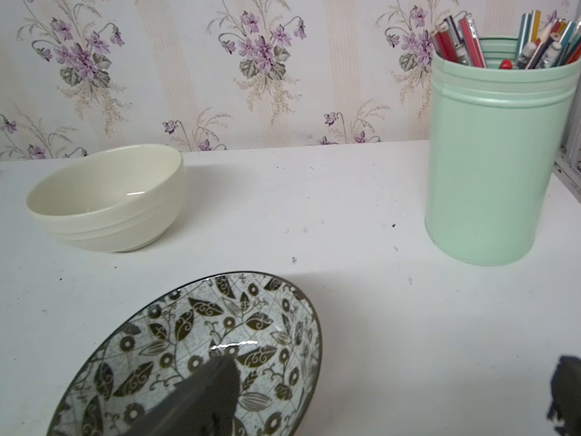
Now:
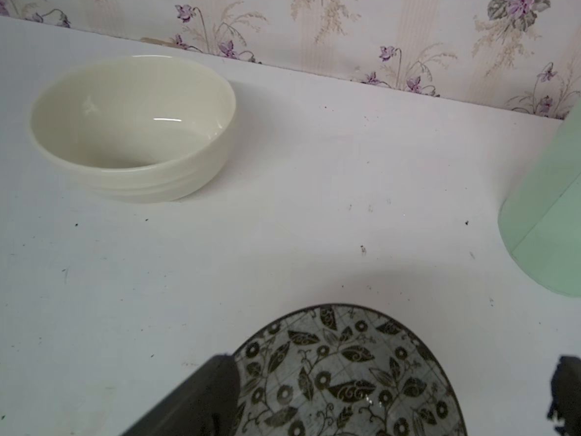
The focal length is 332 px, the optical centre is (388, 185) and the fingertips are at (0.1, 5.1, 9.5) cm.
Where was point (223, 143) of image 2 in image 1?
[168, 190]
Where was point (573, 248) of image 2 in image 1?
[467, 211]
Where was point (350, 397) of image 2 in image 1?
[255, 363]
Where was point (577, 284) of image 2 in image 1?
[495, 249]
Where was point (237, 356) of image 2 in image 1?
[138, 315]
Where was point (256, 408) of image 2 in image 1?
[166, 372]
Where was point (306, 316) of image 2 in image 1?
[204, 284]
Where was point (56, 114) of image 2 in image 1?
[48, 194]
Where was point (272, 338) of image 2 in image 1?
[173, 303]
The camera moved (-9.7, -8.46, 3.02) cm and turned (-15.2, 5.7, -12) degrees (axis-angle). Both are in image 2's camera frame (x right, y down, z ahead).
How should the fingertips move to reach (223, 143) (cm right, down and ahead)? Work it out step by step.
Match in image 1: (168, 190)
Lens distortion: small
Corrected for the turn = (168, 190) rotated by (15.2, -5.7, 12) degrees = (117, 41)
Disparity in x = 117 - 223 = -106 px
Pixels from centre = 117 - 388 = -271 px
Depth = (focal length * move right - pixels from centre * move ahead) / disparity = (332 * (-9.7) - (-271) * 3.02) / (-106) = (-3220.4 - (-818.42)) / (-106) = -2401.98 / (-106) = 22.7 cm
Right of the camera ~ -11.3 cm
Down from the camera ~ -2.6 cm
Offset = (right, down, depth) - fingertips = (-11.3, -2.6, 22.7) - (0.1, 5.1, 9.5) = (-11.4, -7.7, 13.2) cm
Would closing now pinch that exact spot? no
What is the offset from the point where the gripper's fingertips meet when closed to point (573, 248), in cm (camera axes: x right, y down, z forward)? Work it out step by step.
Match in image 1: (467, 211)
Lens distortion: small
Corrected for the turn = (467, 211) rotated by (15.2, -5.7, 12) degrees = (436, 135)
Disparity in x = 436 - 573 = -137 px
Pixels from centre = 436 - 388 = 48 px
Depth = (focal length * move right - pixels from centre * move ahead) / disparity = (332 * (-9.7) - 48 * 3.02) / (-137) = (-3220.4 - 144.96) / (-137) = -3365.36 / (-137) = 24.6 cm
Right of the camera ~ 13.7 cm
Down from the camera ~ 4.4 cm
Offset = (right, down, depth) - fingertips = (13.7, 4.4, 24.6) - (0.1, 5.1, 9.5) = (13.6, -0.7, 15.1) cm
Would closing now pinch that exact spot? no
